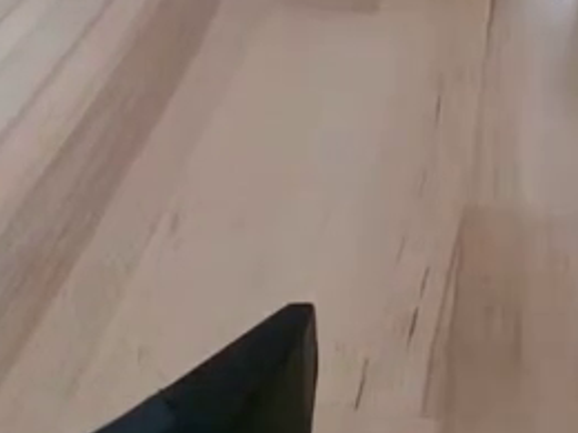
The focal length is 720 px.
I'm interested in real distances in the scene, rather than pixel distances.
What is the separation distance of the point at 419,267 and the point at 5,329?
115 mm

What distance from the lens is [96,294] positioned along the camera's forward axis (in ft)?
0.701

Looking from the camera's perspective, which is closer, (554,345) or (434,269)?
(554,345)

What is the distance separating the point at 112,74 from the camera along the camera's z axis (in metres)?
0.284

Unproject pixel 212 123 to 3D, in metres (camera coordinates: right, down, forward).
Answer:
(-0.026, -0.033, 0.260)

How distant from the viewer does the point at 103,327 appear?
0.206 m

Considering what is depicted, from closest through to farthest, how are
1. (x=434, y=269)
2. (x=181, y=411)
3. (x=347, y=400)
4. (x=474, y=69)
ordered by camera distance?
1. (x=181, y=411)
2. (x=347, y=400)
3. (x=434, y=269)
4. (x=474, y=69)

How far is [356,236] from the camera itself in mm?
217

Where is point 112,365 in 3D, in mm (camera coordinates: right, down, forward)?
(-45, 39, 197)

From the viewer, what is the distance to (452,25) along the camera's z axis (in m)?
0.287

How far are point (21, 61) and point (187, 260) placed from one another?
0.421 ft

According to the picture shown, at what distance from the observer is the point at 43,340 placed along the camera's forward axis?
204 millimetres

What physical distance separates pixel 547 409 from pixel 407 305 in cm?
4.7

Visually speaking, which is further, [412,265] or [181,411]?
[412,265]

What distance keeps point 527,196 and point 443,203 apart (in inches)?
1.08

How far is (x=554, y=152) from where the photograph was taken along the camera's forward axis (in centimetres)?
23.3

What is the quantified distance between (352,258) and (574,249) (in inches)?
2.61

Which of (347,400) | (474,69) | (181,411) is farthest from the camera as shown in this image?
(474,69)

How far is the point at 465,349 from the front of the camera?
187 millimetres

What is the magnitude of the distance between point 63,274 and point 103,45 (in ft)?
0.377

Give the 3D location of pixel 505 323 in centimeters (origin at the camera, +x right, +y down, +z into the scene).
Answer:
(6.0, 2.9, 19.1)

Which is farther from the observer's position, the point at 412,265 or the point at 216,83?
the point at 216,83

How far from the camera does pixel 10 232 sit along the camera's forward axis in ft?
0.767
